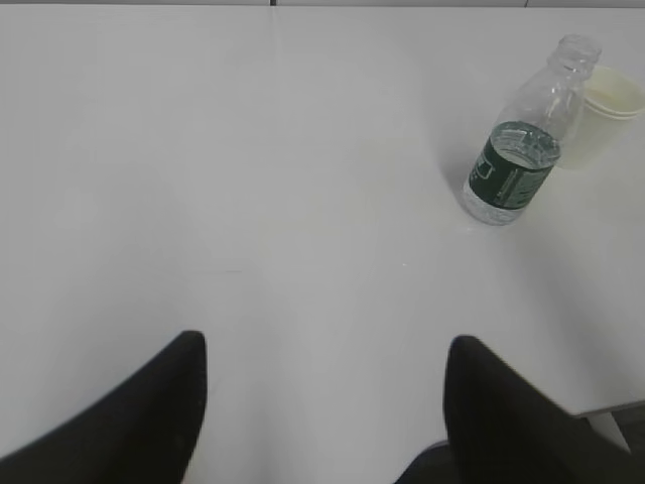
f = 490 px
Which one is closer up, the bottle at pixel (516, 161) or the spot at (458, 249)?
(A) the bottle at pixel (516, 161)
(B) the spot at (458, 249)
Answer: (A)
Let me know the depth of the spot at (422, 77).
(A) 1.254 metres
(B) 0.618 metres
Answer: (B)
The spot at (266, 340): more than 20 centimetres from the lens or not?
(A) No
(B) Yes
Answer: (B)
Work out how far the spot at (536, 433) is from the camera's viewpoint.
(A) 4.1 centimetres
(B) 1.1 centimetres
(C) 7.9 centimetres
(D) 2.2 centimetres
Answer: (C)
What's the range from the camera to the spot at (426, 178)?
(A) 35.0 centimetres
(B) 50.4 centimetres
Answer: (B)
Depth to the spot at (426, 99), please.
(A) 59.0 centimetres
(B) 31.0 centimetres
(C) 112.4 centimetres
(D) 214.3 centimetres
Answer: (A)
